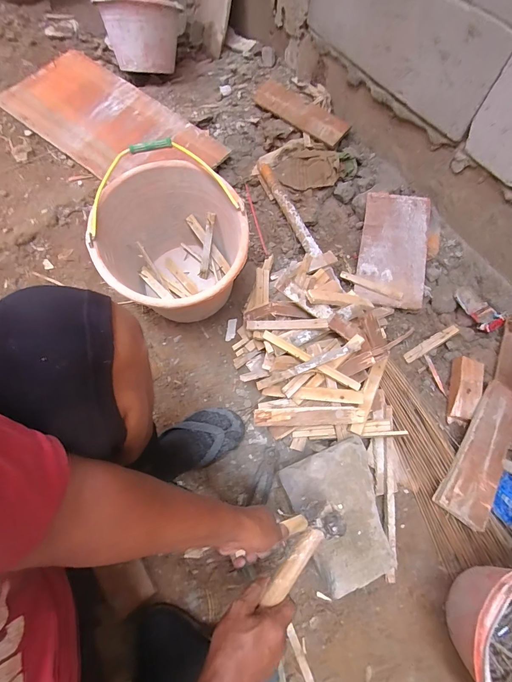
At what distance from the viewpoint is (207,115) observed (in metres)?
1.03

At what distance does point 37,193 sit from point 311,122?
821mm

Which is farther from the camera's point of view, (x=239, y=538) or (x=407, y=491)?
(x=407, y=491)

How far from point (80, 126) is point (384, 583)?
1425 millimetres

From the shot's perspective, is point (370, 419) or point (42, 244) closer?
point (370, 419)

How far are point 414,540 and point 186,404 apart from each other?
53.7 centimetres

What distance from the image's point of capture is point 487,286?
84.4 centimetres

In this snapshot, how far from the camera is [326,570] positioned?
20.75 inches

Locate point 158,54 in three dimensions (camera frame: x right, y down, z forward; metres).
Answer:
(-0.311, -0.910, 1.035)

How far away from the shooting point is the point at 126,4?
909 millimetres

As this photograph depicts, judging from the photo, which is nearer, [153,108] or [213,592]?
[213,592]

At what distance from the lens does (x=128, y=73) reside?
107.7 cm

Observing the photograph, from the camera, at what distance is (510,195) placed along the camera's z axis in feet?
2.37

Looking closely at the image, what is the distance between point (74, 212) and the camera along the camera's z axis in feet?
2.86

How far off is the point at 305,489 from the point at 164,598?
1.111 feet

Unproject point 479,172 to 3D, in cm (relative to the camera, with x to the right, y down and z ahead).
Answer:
(52.1, -39.1, 75.7)

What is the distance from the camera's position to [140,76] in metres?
1.08

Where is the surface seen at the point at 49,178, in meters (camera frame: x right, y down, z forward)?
(-0.590, -0.465, 0.930)

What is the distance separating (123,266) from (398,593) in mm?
857

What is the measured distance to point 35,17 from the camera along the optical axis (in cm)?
139.4

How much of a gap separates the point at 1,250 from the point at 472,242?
3.921 ft

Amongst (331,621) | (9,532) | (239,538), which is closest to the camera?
(9,532)

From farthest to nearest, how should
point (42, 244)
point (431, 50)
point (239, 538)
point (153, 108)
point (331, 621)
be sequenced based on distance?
point (153, 108), point (42, 244), point (431, 50), point (331, 621), point (239, 538)
